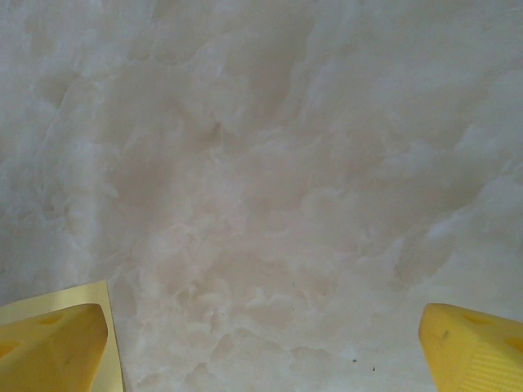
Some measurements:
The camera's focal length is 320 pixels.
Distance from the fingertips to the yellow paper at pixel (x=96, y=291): 165 mm.
